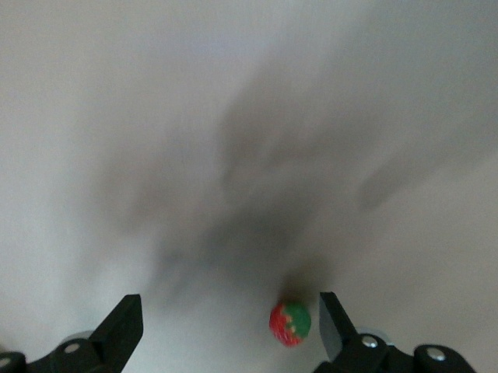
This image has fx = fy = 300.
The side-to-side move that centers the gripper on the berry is 3.9 centimetres right.
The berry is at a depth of 21.2 centimetres.
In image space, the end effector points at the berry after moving down.
